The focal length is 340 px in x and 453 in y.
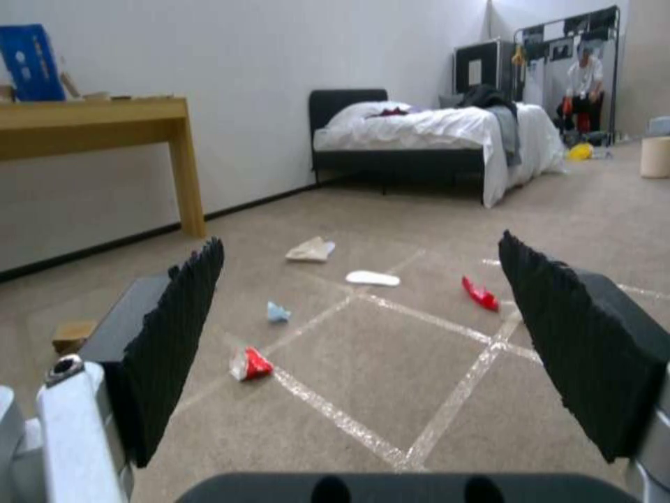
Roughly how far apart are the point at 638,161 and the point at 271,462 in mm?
4459

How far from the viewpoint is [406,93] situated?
5175 mm

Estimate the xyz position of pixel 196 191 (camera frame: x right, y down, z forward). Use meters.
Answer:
(-1.050, -0.335, 2.543)

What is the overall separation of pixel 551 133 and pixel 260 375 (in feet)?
12.232

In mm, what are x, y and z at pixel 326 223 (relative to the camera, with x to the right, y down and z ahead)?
(-81, -160, 2644)

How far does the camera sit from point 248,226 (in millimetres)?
2784

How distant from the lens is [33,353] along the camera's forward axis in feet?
4.378

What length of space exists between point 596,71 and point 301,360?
6.257 meters

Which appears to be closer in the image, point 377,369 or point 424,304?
point 377,369

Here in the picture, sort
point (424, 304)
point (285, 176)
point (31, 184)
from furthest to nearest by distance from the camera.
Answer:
point (285, 176) > point (31, 184) > point (424, 304)

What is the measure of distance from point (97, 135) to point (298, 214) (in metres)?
1.505

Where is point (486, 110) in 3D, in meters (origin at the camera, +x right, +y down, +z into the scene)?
(1.224, -0.856, 2.771)

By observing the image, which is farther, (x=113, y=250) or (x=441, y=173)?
(x=441, y=173)

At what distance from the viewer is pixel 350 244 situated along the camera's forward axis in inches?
83.70

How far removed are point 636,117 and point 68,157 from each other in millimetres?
7065

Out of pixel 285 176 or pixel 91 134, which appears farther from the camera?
pixel 285 176

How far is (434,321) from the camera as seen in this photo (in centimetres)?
127.7

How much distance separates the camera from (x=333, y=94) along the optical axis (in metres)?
4.035

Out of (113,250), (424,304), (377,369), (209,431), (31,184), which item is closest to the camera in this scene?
(209,431)

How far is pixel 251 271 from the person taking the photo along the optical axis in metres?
1.903

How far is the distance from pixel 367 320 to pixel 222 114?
2.396m

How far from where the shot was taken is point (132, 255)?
2382mm

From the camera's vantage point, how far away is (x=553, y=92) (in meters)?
5.673
